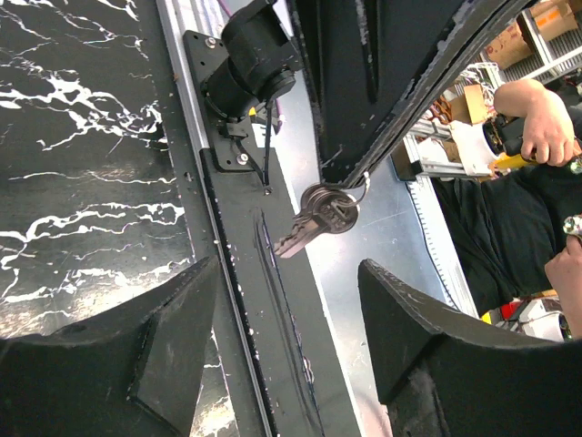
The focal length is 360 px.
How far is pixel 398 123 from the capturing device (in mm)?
117

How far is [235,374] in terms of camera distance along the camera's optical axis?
1.236 ft

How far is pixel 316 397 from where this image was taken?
0.42m

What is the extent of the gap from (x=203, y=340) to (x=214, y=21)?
51.4 cm

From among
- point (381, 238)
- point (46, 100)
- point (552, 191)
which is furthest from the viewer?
point (552, 191)

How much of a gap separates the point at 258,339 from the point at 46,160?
10.86 inches

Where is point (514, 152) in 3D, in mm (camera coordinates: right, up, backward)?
(585, 183, -926)

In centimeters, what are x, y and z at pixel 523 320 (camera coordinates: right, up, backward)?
(58.5, -24.8, -88.8)

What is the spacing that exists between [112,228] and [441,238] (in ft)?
2.17

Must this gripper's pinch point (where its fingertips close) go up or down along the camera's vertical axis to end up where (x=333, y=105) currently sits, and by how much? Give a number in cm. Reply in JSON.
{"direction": "up", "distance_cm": 5.9}

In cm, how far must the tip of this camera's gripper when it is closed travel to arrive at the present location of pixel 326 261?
37.0

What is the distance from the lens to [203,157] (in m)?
0.43

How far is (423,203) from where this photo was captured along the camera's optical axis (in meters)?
0.77

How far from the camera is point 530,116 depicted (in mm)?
854

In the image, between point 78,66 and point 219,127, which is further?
point 219,127

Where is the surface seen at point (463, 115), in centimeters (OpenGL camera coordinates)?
(150.9, 94.1, -310.6)

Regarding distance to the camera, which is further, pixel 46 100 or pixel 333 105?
pixel 46 100

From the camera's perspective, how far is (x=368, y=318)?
13.2cm

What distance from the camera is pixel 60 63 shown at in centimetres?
35.1

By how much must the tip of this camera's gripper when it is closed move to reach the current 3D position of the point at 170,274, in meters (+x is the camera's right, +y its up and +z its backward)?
(-0.122, -0.034, -0.211)

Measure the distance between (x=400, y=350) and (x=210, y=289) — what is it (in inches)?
2.92

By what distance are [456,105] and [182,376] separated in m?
3.60

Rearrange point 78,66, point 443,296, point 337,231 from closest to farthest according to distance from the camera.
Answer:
point 337,231 → point 78,66 → point 443,296

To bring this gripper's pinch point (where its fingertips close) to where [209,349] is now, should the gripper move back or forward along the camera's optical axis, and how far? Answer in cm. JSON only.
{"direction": "forward", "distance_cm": 21.3}

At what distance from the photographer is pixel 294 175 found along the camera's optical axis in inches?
20.64

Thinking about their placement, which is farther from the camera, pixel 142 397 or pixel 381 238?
pixel 381 238
